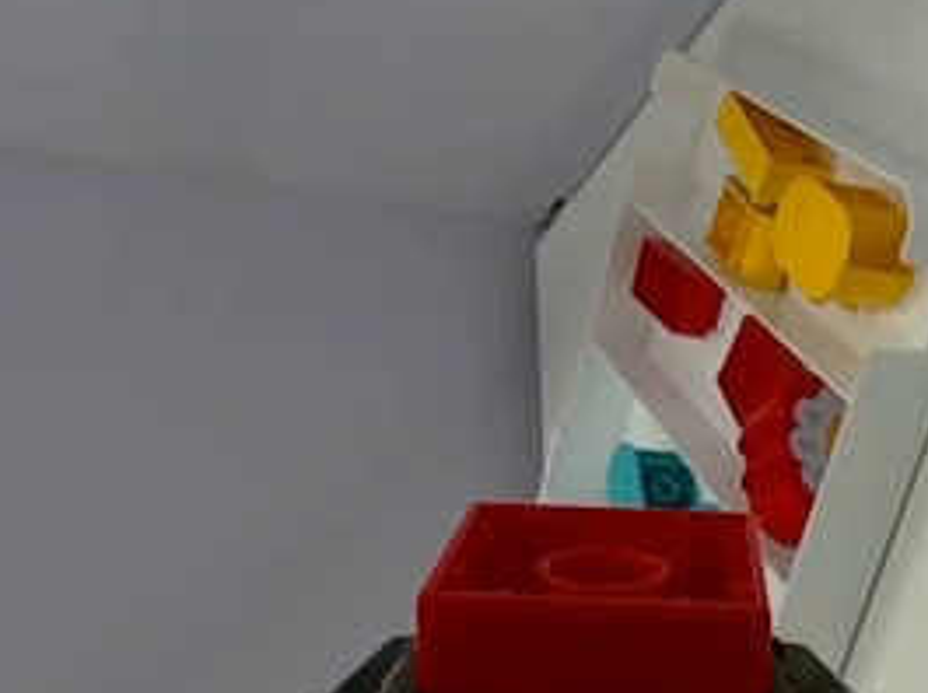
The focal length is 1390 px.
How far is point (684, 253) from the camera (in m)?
0.658
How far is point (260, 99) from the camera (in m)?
0.837
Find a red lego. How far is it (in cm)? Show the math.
Pixel: (593, 638)
Edges: (417, 648), (767, 661)
Size in the image = √((767 - 417)² + (661 - 648)²) = 350 px
True size ≈ 3.2 cm
Depth = focal length × true size / size in the image = 1390 × 3.2 / 350 = 12.7 cm
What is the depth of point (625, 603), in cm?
12.4
